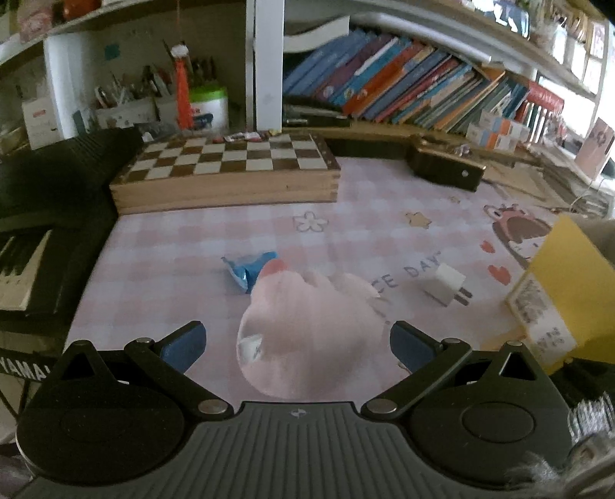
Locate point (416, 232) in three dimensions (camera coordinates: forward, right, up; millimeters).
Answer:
(321, 142, 27)

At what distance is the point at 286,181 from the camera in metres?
0.325

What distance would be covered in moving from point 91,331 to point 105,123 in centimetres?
49.2

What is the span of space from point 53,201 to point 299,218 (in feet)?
1.103

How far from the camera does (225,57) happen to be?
51.7 centimetres

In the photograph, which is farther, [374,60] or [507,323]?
[374,60]

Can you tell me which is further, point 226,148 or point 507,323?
point 226,148

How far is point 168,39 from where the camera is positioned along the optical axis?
46.6 cm

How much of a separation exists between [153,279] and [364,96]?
474 mm

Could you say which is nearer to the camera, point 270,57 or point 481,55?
point 270,57

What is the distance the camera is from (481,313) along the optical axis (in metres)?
0.234

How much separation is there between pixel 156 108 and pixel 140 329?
507 millimetres

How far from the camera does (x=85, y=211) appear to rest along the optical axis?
10.54 inches

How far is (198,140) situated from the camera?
385 mm

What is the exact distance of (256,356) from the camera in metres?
0.125

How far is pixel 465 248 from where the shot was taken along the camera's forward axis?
12.04 inches

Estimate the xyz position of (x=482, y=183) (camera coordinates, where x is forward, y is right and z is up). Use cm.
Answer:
(45.3, 35.4, 13.7)

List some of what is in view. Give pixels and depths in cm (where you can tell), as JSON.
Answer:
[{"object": "chessboard", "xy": [227, 172], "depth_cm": 30.9}, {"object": "blue wrapper", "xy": [248, 268], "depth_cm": 23.5}, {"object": "yellow box", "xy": [561, 291]}, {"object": "pink plush", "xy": [311, 338], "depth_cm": 14.2}, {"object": "table", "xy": [161, 268], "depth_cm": 25.9}]
